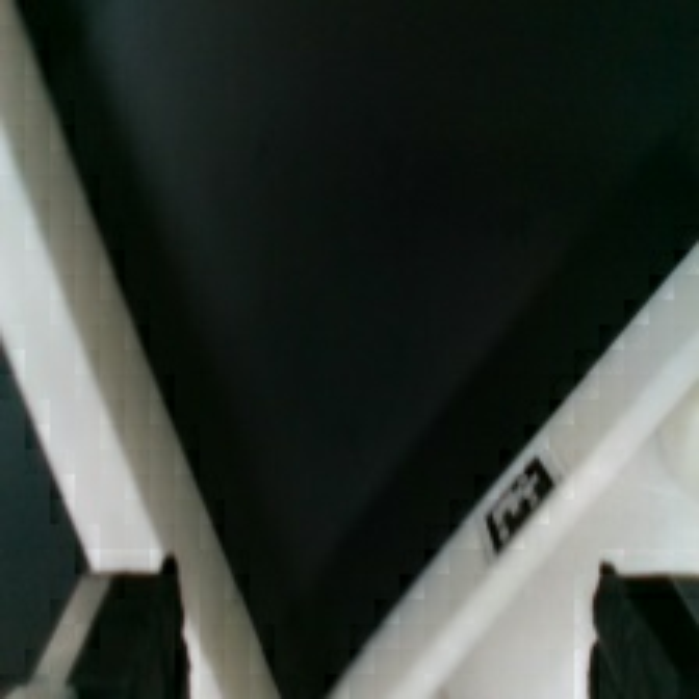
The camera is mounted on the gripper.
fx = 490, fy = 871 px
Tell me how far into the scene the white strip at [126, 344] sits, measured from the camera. That's 17 centimeters.
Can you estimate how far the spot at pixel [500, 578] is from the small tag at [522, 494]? Roughly 2 centimeters in a straight line.
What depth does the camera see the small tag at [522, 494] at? I'd say 15 centimeters.
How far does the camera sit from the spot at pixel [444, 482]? About 17 centimeters from the camera.
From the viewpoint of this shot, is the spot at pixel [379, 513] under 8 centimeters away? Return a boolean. false
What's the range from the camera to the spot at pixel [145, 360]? Close to 17 centimeters.
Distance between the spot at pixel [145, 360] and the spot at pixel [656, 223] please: That's roughly 17 centimeters.
